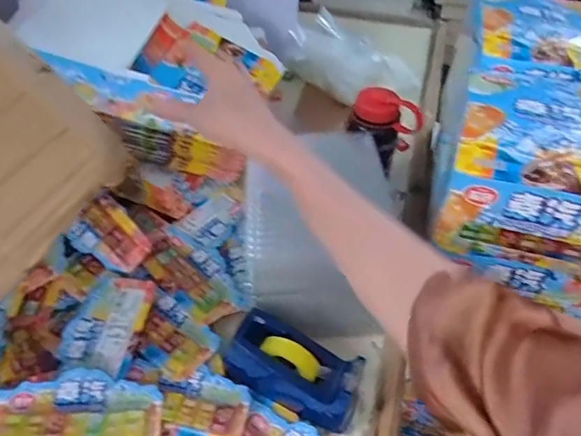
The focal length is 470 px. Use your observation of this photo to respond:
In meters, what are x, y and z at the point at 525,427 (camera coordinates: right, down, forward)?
(0.134, 0.120, 0.271)

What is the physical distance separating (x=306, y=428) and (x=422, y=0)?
205.5 centimetres

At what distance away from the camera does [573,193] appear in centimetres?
37.2

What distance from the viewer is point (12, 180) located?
33.5 cm

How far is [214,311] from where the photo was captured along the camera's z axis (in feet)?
1.757

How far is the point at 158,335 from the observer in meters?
0.501

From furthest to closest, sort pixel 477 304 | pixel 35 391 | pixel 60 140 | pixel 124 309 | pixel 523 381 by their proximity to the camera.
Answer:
pixel 124 309 → pixel 35 391 → pixel 60 140 → pixel 477 304 → pixel 523 381

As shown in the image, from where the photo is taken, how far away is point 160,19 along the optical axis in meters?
0.739

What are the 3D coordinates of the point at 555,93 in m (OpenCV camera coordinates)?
(0.262, -0.123, 0.469)

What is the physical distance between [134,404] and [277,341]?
0.489ft

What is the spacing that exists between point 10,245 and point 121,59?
1.587 feet

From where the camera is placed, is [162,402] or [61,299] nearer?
[162,402]

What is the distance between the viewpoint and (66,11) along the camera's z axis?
722mm

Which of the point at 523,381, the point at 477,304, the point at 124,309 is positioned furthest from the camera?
the point at 124,309

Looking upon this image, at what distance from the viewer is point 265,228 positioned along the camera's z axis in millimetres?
471

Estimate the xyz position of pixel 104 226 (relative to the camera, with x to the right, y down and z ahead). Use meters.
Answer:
(-0.209, 0.009, 0.532)

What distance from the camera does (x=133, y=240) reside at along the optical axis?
531 millimetres

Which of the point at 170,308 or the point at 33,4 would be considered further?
the point at 33,4

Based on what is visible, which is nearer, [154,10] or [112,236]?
[112,236]

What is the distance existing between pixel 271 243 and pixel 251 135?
11.6 cm

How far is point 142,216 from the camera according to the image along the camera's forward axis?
0.598 m

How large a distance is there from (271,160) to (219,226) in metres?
0.260

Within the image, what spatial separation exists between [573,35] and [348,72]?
316mm
